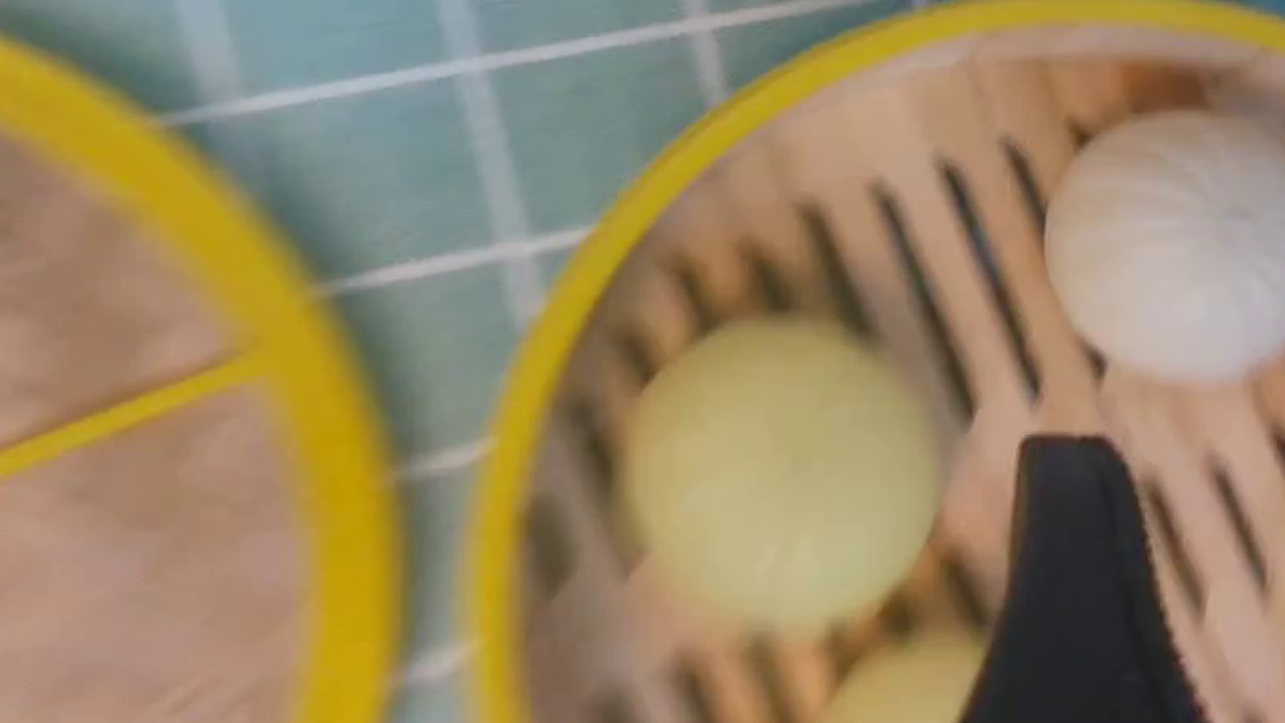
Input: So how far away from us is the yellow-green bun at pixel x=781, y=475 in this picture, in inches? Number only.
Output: 9.3
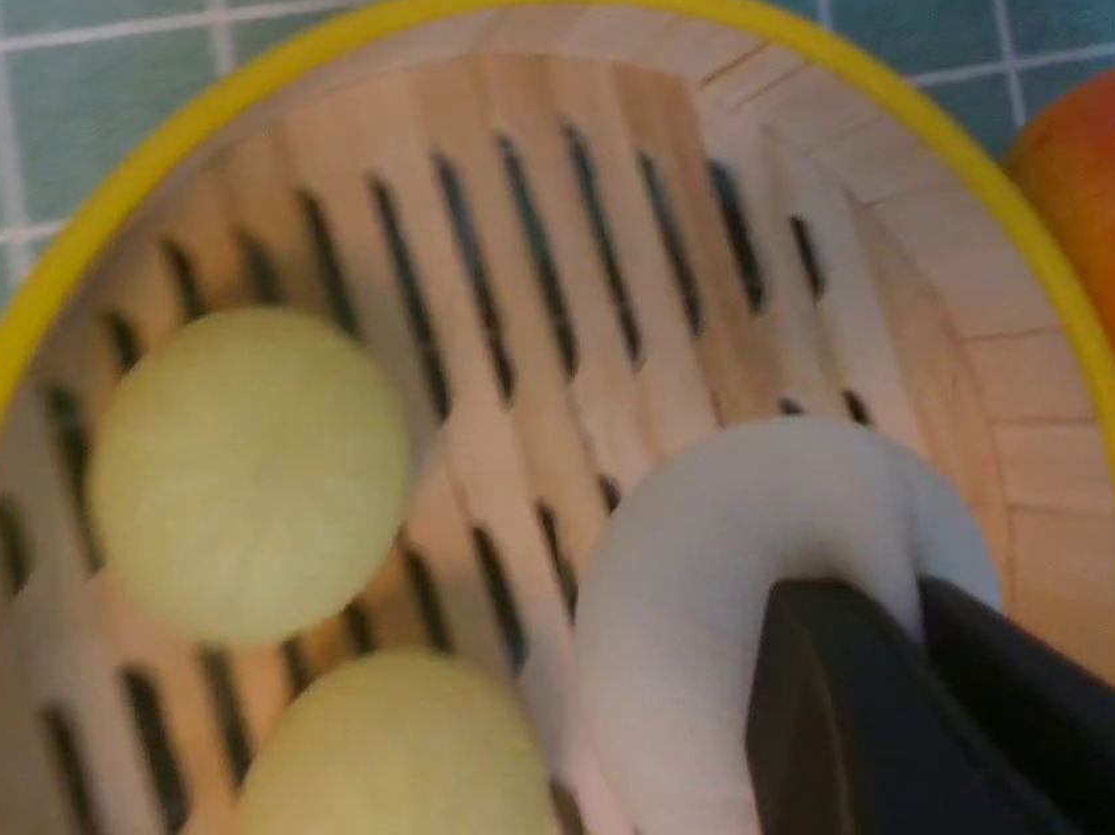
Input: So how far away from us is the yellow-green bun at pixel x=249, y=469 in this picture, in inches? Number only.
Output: 7.5
